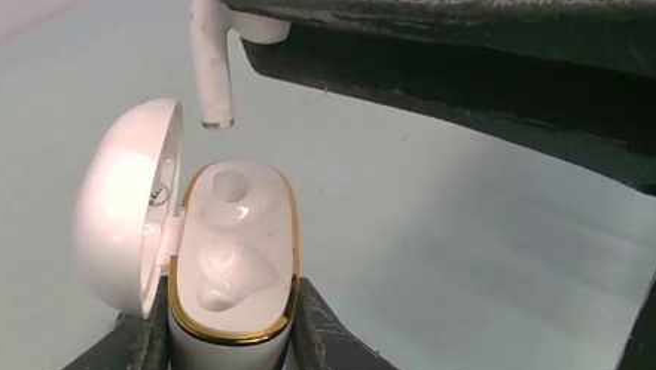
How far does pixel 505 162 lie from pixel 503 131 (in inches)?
17.19

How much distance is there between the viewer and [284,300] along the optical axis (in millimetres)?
109

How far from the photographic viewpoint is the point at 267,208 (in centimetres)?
12.7

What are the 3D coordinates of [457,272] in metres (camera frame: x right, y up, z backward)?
(0.085, -0.059, -0.440)

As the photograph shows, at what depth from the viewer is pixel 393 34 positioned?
0.322 ft

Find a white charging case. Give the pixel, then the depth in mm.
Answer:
(235, 250), 117 mm

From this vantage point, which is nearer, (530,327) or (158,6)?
(530,327)

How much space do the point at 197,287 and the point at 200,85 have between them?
3.7 cm

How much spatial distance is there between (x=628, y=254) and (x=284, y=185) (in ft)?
1.270

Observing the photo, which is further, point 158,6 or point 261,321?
point 158,6

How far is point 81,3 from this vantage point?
2.625 ft

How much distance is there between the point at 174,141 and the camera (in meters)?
0.124

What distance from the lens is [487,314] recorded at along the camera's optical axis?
41.3cm

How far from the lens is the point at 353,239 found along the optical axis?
1.519 feet

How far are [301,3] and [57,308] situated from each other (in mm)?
375

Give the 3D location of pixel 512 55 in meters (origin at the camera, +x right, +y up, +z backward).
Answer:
(0.027, 0.020, -0.102)

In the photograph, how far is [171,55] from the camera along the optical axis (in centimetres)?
68.6

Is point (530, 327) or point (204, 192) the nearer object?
point (204, 192)
